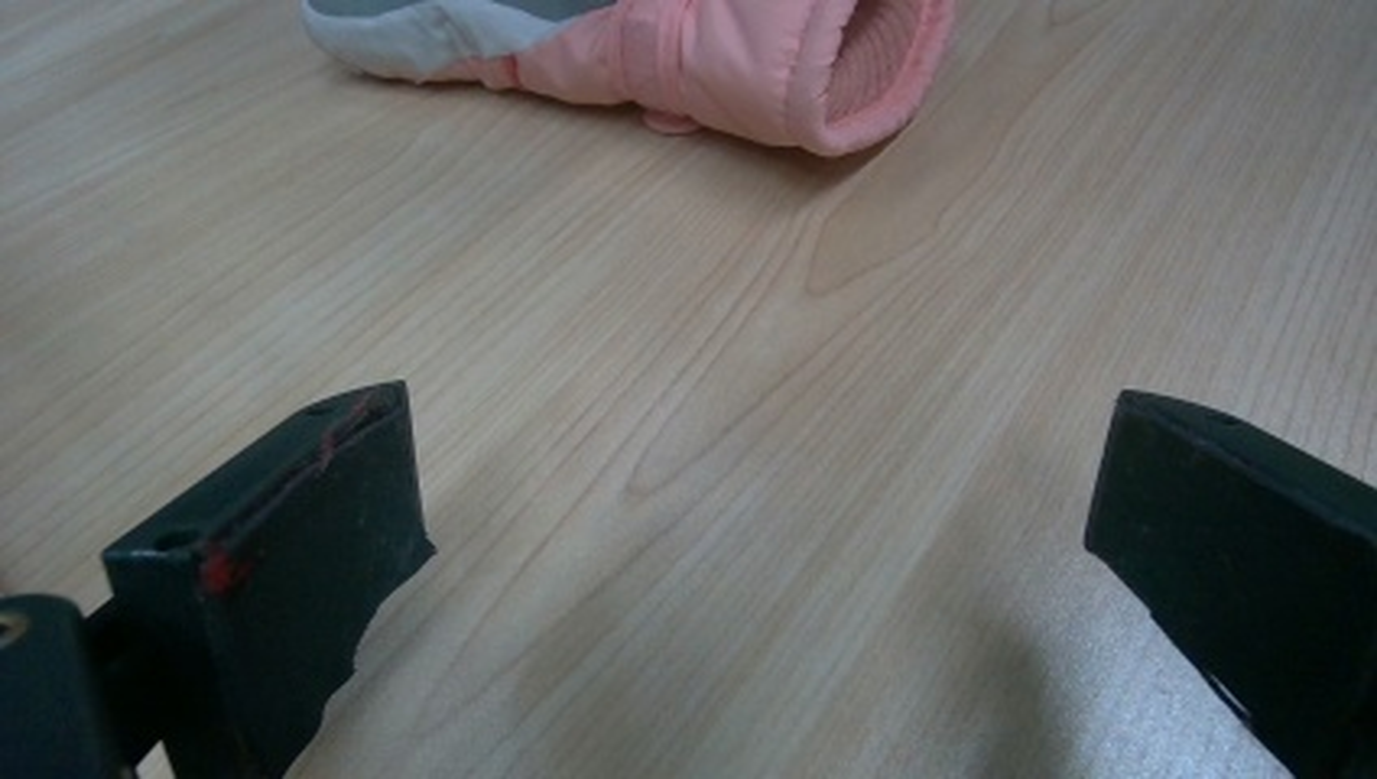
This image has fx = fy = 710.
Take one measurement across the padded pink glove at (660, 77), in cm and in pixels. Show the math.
Actual span ~ 15.3 cm
Edge pixels: (410, 77), (927, 77)
Span in pixels = 927 - 410 = 517 px
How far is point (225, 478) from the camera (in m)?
0.07
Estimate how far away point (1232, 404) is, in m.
0.12
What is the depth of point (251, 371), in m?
0.16
